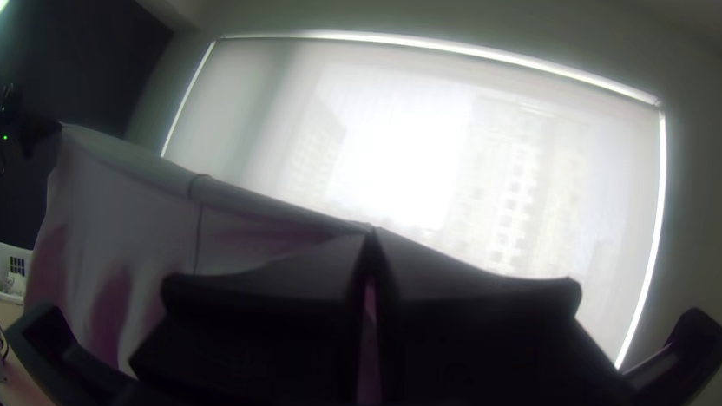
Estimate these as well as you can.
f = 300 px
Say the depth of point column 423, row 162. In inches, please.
32.8in.

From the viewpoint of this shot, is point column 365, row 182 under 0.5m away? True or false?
False.

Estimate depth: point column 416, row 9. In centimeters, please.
98.8cm.

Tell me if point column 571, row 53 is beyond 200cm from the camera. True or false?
False.

